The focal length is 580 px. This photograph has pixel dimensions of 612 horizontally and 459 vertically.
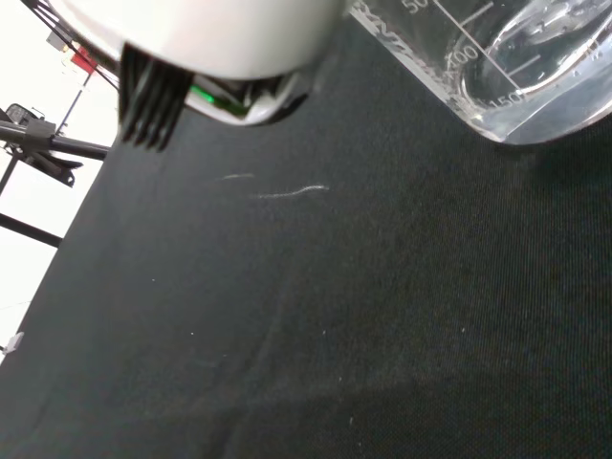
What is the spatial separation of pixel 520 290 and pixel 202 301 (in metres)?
0.174

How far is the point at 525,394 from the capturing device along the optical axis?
126 millimetres

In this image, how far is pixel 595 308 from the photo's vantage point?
12.4 cm

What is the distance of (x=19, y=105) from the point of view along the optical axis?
617.5cm

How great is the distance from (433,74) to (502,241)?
0.047 m

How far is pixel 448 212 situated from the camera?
17.5 centimetres

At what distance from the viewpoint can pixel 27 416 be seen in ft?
1.357

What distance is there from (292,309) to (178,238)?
0.159 metres

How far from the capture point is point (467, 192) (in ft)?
0.565

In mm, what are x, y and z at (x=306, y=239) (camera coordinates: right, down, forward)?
(-1, 4, 232)

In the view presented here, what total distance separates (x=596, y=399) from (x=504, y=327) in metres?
0.028

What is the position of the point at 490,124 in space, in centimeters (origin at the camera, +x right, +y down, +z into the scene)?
(5.0, -2.9, 16.1)

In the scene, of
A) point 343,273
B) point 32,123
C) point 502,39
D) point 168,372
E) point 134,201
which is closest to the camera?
point 502,39

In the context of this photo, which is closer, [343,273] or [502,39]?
[502,39]

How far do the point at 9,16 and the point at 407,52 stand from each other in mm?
6834

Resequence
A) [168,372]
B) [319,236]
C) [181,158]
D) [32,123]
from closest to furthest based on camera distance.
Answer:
[319,236], [168,372], [181,158], [32,123]

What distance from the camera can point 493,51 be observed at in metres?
0.137

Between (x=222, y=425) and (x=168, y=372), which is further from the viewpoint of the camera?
(x=168, y=372)

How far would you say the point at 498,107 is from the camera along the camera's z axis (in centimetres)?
15.2

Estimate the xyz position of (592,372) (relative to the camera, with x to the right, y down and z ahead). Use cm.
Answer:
(5.6, 2.8, 11.7)

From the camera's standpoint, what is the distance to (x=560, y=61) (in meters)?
0.137

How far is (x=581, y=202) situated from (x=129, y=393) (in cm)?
23.4

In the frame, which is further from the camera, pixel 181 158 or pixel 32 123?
pixel 32 123
